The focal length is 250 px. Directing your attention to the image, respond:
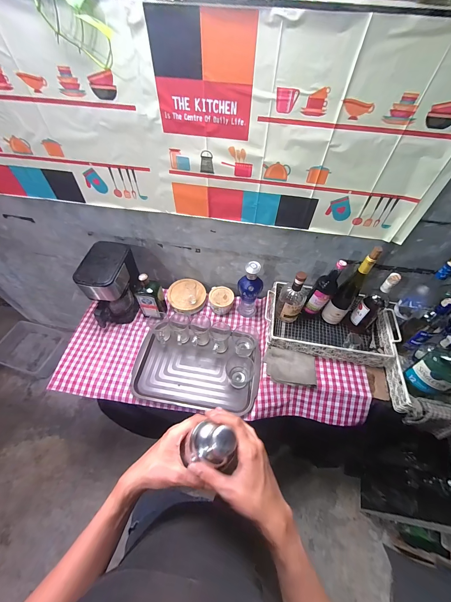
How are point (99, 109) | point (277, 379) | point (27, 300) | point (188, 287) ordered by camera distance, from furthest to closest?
point (27, 300) > point (188, 287) > point (277, 379) > point (99, 109)

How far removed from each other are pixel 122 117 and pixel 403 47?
59.5cm

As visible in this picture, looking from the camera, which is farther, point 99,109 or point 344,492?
point 344,492

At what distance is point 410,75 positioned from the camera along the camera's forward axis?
464mm

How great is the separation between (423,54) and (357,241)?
42.8 cm

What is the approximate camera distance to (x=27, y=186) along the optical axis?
808mm

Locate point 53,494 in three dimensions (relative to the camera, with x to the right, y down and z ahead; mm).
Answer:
(-834, 936, 1204)

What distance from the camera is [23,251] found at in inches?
42.82

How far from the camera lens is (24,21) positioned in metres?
0.485

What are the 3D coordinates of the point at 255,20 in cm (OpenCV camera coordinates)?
(5.4, -50.3, 44.2)

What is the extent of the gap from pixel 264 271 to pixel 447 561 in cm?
115.4

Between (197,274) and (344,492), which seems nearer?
(197,274)

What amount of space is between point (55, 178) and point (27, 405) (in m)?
1.392

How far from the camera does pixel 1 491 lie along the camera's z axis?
46.28 inches

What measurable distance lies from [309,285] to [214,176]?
1.658 ft

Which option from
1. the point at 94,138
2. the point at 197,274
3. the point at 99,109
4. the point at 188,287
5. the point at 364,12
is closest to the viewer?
the point at 364,12

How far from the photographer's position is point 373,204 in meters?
0.669

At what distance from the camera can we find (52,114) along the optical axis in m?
0.621

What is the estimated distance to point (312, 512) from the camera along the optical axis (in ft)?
3.829

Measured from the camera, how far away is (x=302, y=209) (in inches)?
28.10

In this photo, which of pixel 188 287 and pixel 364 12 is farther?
pixel 188 287

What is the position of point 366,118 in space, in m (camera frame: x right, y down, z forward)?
(0.302, -0.393, 0.528)

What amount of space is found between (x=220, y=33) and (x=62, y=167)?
0.547 meters
